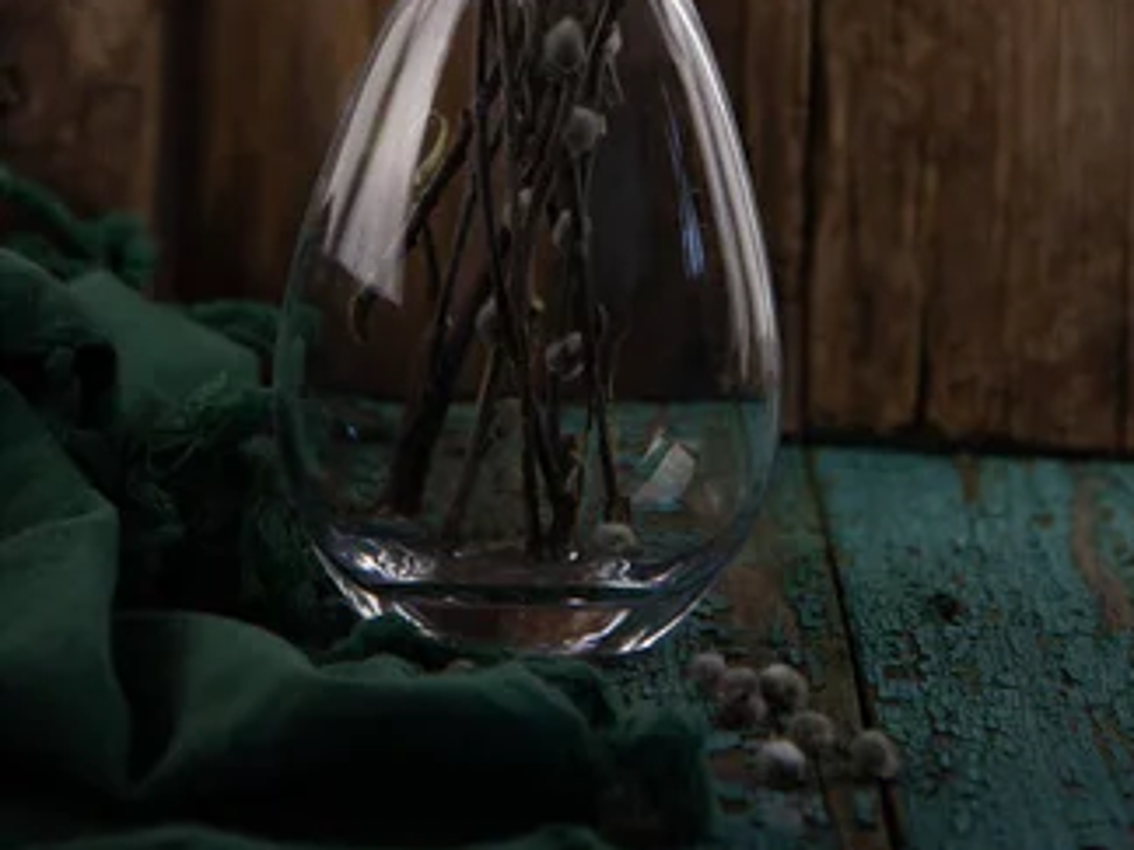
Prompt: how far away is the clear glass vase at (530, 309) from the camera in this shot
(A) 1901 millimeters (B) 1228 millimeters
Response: (B)

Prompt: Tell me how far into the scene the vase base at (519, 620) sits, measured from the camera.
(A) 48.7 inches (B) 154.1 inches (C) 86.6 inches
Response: (A)

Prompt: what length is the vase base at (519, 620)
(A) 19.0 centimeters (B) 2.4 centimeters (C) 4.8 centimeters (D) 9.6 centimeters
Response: (D)

